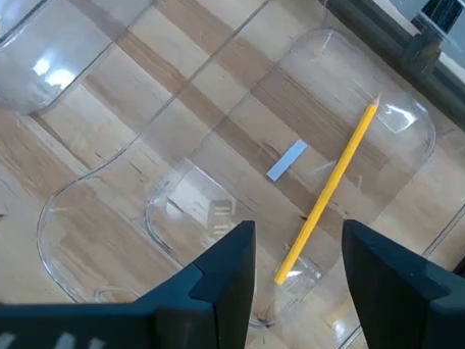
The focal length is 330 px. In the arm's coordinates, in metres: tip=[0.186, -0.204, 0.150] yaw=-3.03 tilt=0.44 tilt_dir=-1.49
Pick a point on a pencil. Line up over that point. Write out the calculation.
Pencil: pixel (370, 111)
Going straight down, the gripper lands at: (282, 216)
Error right in the image ≈ 0.074 m
Error up in the image ≈ 0.086 m
Image right, in the arm's axes = (cos(yaw), sin(yaw)) = (cos(-3.03), sin(-3.03)) = (-0.994, -0.111)
Image up, in the arm's axes = (-sin(yaw), cos(yaw)) = (0.111, -0.994)
Move = error right × image right + error up × image up = 0.074 × (-0.994, -0.111) + 0.086 × (0.111, -0.994) = (-0.064, -0.094) m
Target = tip + move = (0.186, -0.204) + (-0.064, -0.094) = (0.122, -0.298) m
Length of the move = √((-0.064)² + (-0.094)²) = 0.114 m
Already lined up (within 0.02 m)? 0.114 ≥ 0.02, so no
